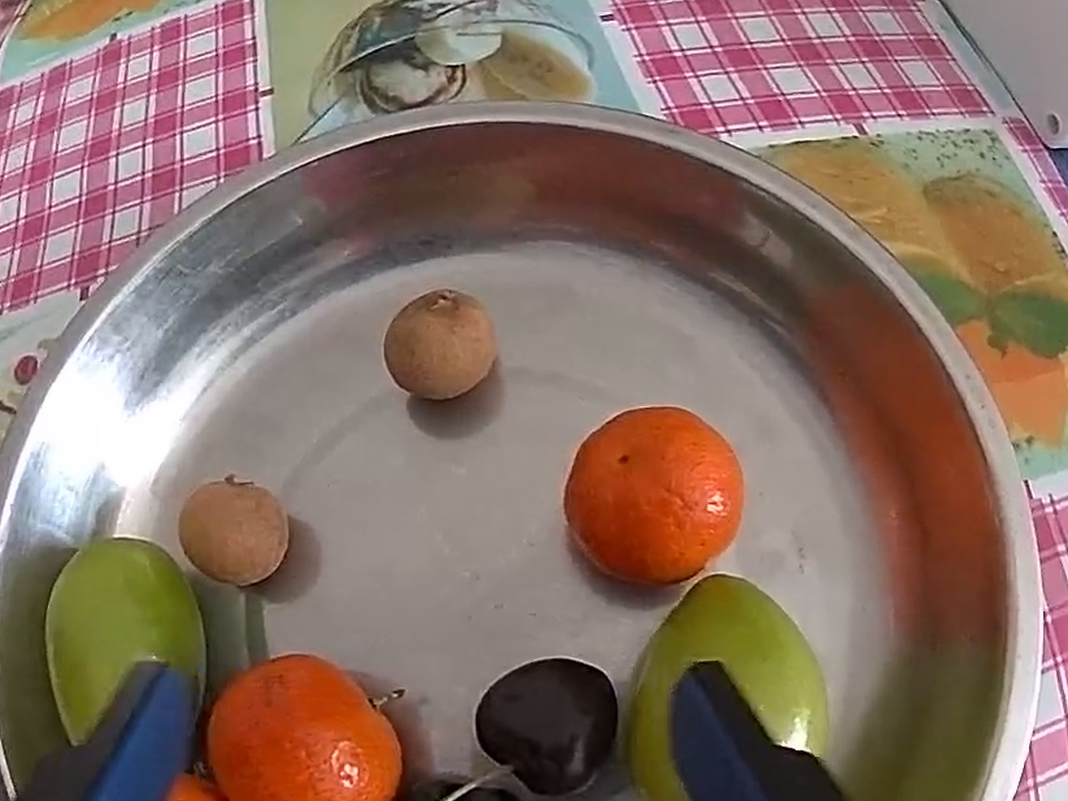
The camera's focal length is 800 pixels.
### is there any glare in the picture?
yes, there's a bright glare on the left side.

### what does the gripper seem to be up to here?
picking up or sorting fruit

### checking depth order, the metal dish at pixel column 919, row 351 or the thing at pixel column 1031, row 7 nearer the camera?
The metal dish.

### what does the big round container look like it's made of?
shiny metal, probably stainless steel

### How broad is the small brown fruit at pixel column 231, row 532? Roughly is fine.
0.03 m.

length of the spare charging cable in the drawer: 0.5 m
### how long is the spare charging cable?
the spare charging cable is 0.5 m long.

